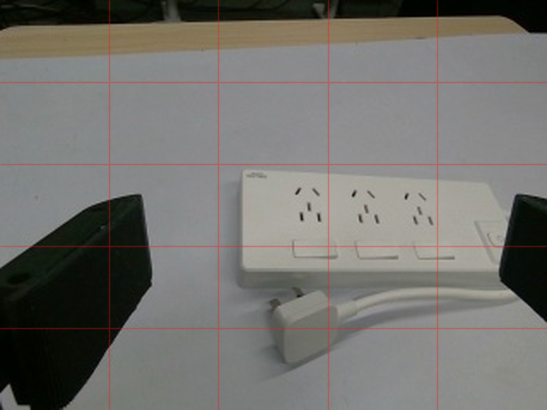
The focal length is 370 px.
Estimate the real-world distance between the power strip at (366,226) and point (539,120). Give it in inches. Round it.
I'd say 13 inches.
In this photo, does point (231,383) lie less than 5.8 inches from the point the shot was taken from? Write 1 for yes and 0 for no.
0
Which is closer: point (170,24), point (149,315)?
Going with point (149,315).
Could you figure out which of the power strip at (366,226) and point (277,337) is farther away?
the power strip at (366,226)
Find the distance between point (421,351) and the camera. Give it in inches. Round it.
It's roughly 9 inches from the lens.
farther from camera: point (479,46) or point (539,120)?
I'd go with point (479,46).
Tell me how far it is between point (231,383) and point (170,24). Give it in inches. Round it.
Straight line: 17 inches.
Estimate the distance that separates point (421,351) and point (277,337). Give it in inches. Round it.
~4 inches
